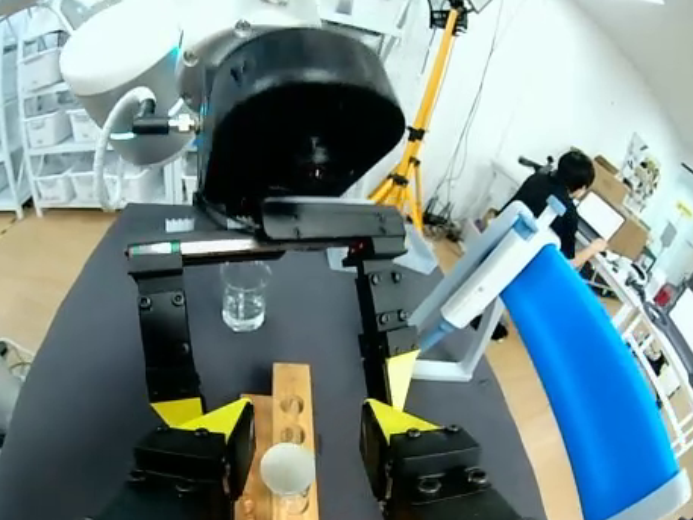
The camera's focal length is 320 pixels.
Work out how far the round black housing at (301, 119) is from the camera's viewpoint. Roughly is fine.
9 cm.
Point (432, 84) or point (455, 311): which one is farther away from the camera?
Point (432, 84) is more distant.
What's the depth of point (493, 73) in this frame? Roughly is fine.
Approximately 204 cm.
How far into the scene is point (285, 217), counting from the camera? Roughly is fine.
Looks like 13 cm.
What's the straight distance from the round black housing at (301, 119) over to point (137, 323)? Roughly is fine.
Straight line: 41 cm.
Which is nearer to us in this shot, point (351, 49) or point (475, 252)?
Looks like point (351, 49).
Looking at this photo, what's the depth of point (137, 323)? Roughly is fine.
Close to 37 cm.
